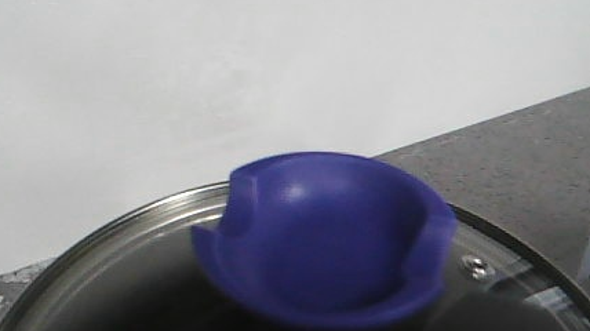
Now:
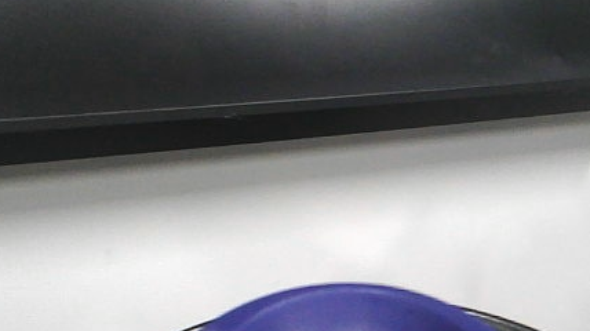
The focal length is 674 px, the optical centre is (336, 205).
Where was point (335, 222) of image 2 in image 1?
out of view
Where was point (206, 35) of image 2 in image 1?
out of view
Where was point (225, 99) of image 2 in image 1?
out of view
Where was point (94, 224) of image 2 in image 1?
out of view
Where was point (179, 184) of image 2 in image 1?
out of view
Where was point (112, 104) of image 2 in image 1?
out of view
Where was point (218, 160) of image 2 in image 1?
out of view
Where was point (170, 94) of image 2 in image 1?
out of view
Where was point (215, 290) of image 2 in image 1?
out of view
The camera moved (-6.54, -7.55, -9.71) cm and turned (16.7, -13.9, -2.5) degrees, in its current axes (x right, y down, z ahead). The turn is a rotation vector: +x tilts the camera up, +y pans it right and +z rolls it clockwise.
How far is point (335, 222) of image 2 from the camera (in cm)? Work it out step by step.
In image 1: out of view, so can't triangulate
Depth by eye ≈ 46.3 cm
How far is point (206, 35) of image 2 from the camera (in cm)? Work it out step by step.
In image 1: out of view, so can't triangulate
Depth by eye ≈ 35.2 cm
